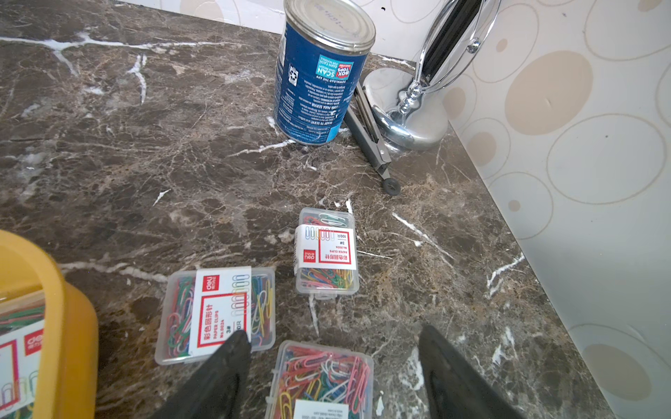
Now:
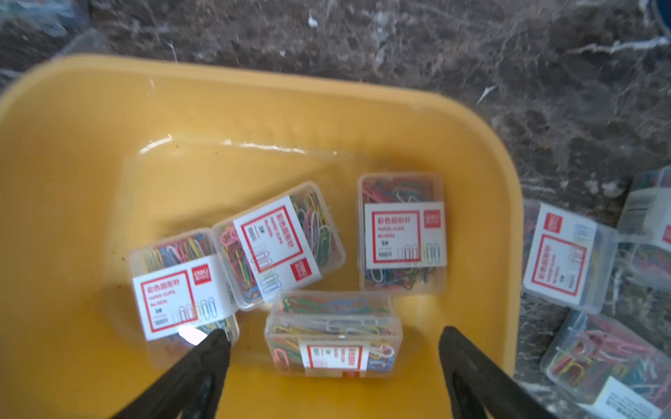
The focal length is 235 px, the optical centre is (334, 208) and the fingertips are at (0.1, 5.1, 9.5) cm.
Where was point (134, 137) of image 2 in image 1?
out of view
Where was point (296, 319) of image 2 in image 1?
out of view
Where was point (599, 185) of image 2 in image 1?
[276, 237]
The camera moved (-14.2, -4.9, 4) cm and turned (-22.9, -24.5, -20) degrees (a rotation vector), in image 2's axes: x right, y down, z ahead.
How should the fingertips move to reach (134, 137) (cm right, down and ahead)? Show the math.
In image 1: out of view, so can't triangulate
Depth by eye ≈ 15.8 cm
Right of the camera ≈ -13.5 cm
Down from the camera ≈ -4.4 cm
Offset = (right, down, depth) − fingertips = (-13.5, -4.4, 15.8) − (0.1, 5.1, 9.5) = (-13.6, -9.5, 6.3) cm
Between the fingers? no
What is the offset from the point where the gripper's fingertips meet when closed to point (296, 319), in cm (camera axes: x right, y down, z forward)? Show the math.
In image 1: out of view, so can't triangulate
Depth by eye ≈ 12.2 cm
Right of the camera ≈ -2.0 cm
Down from the camera ≈ 5.4 cm
Offset = (right, down, depth) − fingertips = (-2.0, 5.4, 12.2) − (0.1, 5.1, 9.5) = (-2.1, 0.3, 2.7) cm
Between the fingers? no
